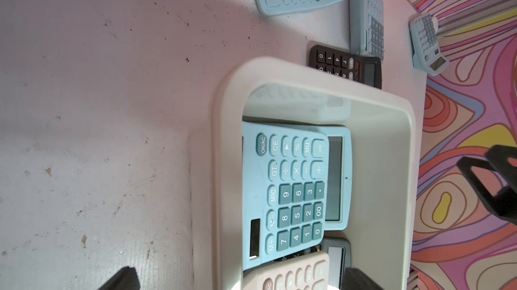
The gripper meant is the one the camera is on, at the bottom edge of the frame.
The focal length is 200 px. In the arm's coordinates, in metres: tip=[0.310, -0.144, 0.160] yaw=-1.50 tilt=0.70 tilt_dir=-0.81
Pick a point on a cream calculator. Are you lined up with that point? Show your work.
Cream calculator: at (285, 287)
Spot straight below the gripper: (246, 276)
Gap right in the image ≈ 0.082 m
Gap up in the image ≈ -0.065 m
Image right, in the arm's axes = (cos(yaw), sin(yaw)) = (cos(-1.50), sin(-1.50)) = (0.071, -0.997)
Image up, in the arm's axes = (-sin(yaw), cos(yaw)) = (0.997, 0.071)
Move = gap right × image right + gap up × image up = 0.082 × (0.071, -0.997) + (-0.065) × (0.997, 0.071) = (-0.059, -0.086) m
Goal = tip + move = (0.310, -0.144) + (-0.059, -0.086) = (0.251, -0.230) m
Distance to move = √((-0.059)² + (-0.086)²) = 0.104 m
Lined up (within 0.02 m)? 0.104 ≥ 0.02, so no
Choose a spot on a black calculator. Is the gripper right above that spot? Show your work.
Black calculator: at (357, 68)
Spot straight below the gripper: (246, 276)
Gap right in the image ≈ 0.295 m
Gap up in the image ≈ 0.203 m
Image right, in the arm's axes = (cos(yaw), sin(yaw)) = (cos(-1.50), sin(-1.50)) = (0.071, -0.997)
Image up, in the arm's axes = (-sin(yaw), cos(yaw)) = (0.997, 0.071)
Move = gap right × image right + gap up × image up = 0.295 × (0.071, -0.997) + 0.203 × (0.997, 0.071) = (0.223, -0.280) m
Goal = tip + move = (0.310, -0.144) + (0.223, -0.280) = (0.533, -0.424) m
Distance to move = √(0.223² + (-0.280)²) = 0.358 m
Lined up (within 0.02 m)? 0.358 ≥ 0.02, so no
